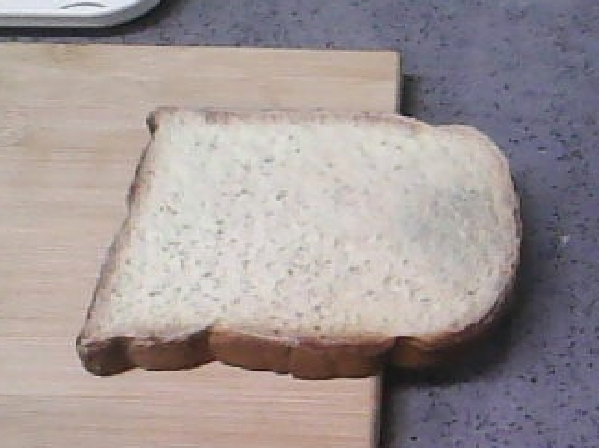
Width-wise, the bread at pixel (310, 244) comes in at 136 mm.
